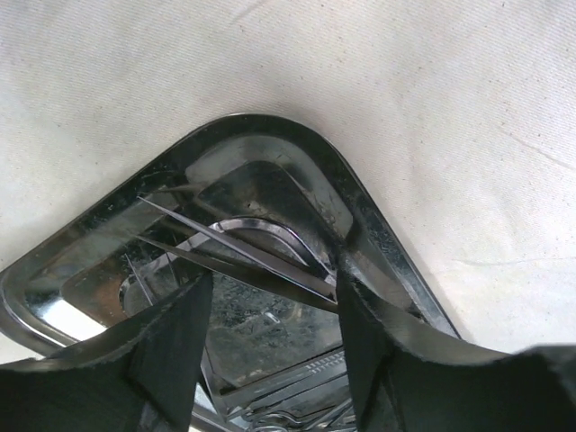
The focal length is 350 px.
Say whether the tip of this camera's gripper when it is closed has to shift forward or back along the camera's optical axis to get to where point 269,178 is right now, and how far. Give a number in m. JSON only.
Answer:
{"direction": "back", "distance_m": 0.024}

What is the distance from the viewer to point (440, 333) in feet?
0.276

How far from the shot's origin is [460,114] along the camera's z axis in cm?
11.4

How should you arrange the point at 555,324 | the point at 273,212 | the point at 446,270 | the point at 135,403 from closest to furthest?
1. the point at 135,403
2. the point at 273,212
3. the point at 446,270
4. the point at 555,324

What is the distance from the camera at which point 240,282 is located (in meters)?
0.152

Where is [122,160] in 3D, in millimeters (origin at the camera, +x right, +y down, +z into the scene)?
(-58, -20, 118)

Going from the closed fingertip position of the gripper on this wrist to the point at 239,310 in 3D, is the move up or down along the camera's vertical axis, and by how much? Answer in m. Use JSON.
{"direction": "down", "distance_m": 0.018}

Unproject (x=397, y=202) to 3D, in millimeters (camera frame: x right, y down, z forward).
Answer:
(39, -6, 133)

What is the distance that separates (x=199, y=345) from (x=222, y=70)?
0.092m

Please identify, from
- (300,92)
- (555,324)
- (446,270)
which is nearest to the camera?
(300,92)

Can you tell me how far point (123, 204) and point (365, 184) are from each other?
88 millimetres

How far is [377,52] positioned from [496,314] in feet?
0.478

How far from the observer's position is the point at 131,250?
0.140 m

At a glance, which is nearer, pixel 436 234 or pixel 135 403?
pixel 135 403

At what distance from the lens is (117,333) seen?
3.37 inches

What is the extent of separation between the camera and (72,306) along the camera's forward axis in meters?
0.155

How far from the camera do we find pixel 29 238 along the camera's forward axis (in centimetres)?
13.5

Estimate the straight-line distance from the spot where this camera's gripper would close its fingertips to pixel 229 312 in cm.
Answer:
3.3

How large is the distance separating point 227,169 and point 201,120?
0.061 ft

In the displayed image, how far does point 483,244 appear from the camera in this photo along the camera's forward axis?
148 millimetres

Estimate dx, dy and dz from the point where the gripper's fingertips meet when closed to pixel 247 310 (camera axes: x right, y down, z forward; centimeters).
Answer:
(-1.3, 1.8, 1.5)

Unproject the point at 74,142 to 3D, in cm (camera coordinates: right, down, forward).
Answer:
(-7.2, -2.5, 11.3)

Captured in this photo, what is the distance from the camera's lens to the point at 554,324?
184mm

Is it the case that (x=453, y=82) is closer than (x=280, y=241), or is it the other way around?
(x=453, y=82)

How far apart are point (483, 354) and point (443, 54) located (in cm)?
8.3

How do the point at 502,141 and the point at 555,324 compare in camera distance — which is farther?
the point at 555,324

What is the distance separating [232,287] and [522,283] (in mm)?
135
